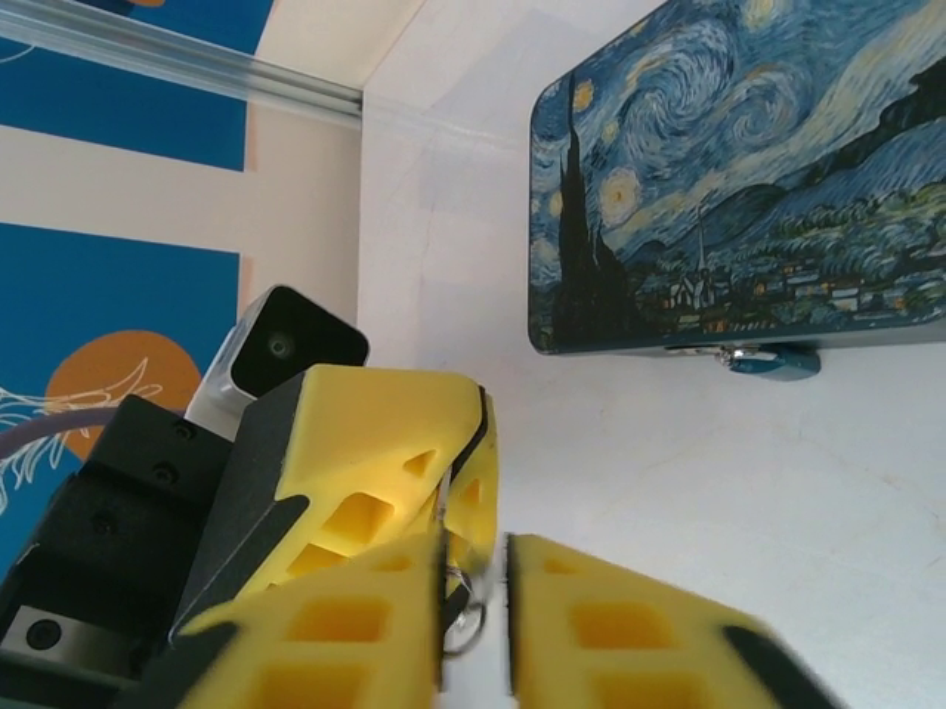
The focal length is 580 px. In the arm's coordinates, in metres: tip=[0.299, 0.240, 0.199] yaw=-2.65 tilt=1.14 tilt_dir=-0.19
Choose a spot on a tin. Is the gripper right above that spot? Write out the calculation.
Tin: pixel (739, 177)
Where the gripper would land: right of the picture
Error right in the picture ≈ -0.024 m
Error up in the picture ≈ 0.102 m
Picture right, in the arm's axes = (cos(yaw), sin(yaw)) = (cos(-2.65), sin(-2.65)) = (-0.882, -0.472)
Picture up, in the arm's axes = (-sin(yaw), cos(yaw)) = (0.472, -0.882)
Move = error right * picture right + error up * picture up = -0.024 * (-0.882, -0.472) + 0.102 * (0.472, -0.882) = (0.069, -0.079) m
New position = tip + move = (0.299, 0.240) + (0.069, -0.079) = (0.368, 0.161) m
Distance to move = sqrt(0.069^2 + (-0.079)^2) = 0.105 m
Lined up (within 0.02 m)? 0.105 >= 0.02, so no
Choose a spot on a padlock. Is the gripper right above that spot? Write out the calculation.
Padlock: pixel (772, 361)
Where the gripper would land: right of the picture
Error right in the picture ≈ -0.047 m
Error up in the picture ≈ 0.049 m
Picture right, in the arm's axes = (cos(yaw), sin(yaw)) = (cos(-2.65), sin(-2.65)) = (-0.882, -0.472)
Picture up, in the arm's axes = (-sin(yaw), cos(yaw)) = (0.472, -0.882)
Move = error right * picture right + error up * picture up = -0.047 * (-0.882, -0.472) + 0.049 * (0.472, -0.882) = (0.065, -0.021) m
New position = tip + move = (0.299, 0.240) + (0.065, -0.021) = (0.364, 0.219) m
Distance to move = sqrt(0.065^2 + (-0.021)^2) = 0.068 m
Lined up (within 0.02 m)? 0.068 >= 0.02, so no
